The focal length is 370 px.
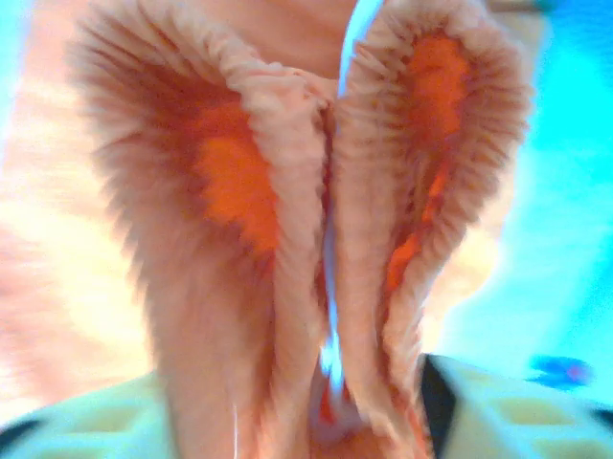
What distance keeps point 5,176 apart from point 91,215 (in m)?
0.034

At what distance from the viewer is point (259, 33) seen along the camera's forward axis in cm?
16.2

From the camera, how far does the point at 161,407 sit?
6.7cm

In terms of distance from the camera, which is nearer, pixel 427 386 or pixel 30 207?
pixel 427 386

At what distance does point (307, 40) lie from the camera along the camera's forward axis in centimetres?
17.2

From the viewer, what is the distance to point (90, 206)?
0.535 ft

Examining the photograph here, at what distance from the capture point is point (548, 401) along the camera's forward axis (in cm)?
6.7

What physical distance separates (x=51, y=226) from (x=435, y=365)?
16.4 cm

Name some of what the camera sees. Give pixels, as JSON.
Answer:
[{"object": "bunched orange waistband", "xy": [287, 209]}]

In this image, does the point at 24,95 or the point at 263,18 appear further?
the point at 263,18

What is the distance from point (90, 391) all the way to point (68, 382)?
0.040ft

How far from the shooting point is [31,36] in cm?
13.3

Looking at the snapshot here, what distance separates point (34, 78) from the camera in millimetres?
138

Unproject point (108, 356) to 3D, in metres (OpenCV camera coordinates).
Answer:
(-0.106, 0.067, 0.195)

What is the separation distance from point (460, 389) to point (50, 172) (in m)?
0.168

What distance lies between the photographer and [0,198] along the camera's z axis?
0.151 m

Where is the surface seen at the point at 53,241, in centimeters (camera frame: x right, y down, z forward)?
(-11.3, 0.5, 16.4)

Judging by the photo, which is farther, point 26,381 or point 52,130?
point 26,381
